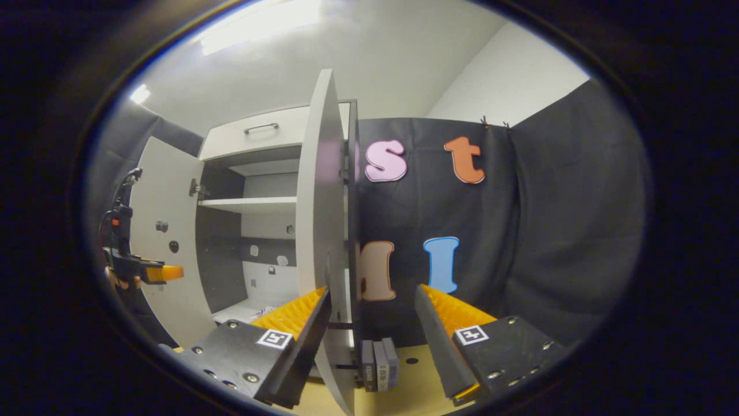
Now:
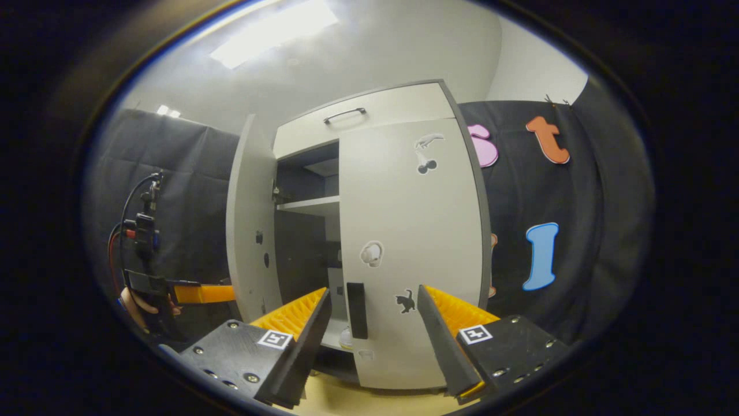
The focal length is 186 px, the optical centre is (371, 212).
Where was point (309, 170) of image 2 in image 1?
[232, 171]
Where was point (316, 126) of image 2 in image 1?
[238, 135]
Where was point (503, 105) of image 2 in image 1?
[430, 123]
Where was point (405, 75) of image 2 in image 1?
[355, 82]
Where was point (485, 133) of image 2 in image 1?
[399, 149]
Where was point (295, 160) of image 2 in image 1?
[219, 162]
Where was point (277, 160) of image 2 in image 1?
[204, 160]
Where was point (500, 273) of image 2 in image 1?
[398, 278]
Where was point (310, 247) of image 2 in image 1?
[225, 240]
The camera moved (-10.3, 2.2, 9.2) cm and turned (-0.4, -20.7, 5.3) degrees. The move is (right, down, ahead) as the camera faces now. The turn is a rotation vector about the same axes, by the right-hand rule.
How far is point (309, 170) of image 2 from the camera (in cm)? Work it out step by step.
Match in image 1: (232, 171)
Lens distortion: too large to triangulate
Estimated depth ~ 65.3 cm
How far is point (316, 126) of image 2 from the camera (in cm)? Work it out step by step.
Match in image 1: (238, 135)
Lens distortion: too large to triangulate
Estimated depth ~ 44.8 cm
